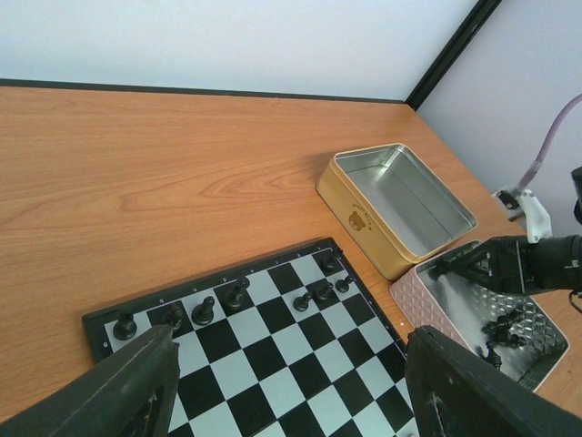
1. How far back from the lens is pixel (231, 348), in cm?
The distance from the camera to pixel (231, 348) is 31.1 centimeters.
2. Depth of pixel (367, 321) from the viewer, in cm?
Relative to the camera, pixel (367, 321) sits at a depth of 38.6 centimeters.
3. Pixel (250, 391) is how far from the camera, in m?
Pixel (250, 391) sits 0.294 meters from the camera.
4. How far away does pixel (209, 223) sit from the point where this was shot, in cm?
From where the picture was taken, pixel (209, 223) is about 40.7 centimeters away.
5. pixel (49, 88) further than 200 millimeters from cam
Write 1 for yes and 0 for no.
1
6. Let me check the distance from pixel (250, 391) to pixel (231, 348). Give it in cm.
The 3D distance between pixel (250, 391) and pixel (231, 348) comes to 3.9 centimeters.
